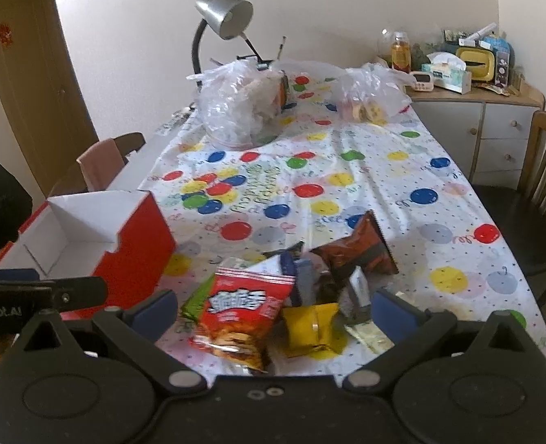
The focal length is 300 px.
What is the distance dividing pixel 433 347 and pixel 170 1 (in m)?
1.19

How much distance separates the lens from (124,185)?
0.64 m

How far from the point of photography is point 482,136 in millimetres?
772

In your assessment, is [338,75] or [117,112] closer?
[338,75]

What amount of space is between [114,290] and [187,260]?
12.8 centimetres

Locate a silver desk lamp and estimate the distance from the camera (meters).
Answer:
[225,18], 0.656 meters

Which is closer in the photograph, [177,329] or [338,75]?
[177,329]

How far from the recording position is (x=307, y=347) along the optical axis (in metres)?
0.29

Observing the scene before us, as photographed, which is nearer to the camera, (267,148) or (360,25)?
(267,148)

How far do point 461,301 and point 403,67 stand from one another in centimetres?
77.0

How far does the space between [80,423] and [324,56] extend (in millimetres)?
1120

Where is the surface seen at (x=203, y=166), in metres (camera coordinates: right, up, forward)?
(-0.148, 0.118, 0.633)

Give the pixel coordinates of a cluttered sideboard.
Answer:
[482, 106]

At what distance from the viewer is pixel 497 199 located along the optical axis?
837mm

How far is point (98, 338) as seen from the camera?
0.239 ft

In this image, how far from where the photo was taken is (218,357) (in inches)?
11.60

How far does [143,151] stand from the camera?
78.5 cm

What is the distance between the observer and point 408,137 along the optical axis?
598 millimetres

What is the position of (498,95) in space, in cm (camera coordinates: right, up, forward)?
(73.2, 41.0, 72.1)
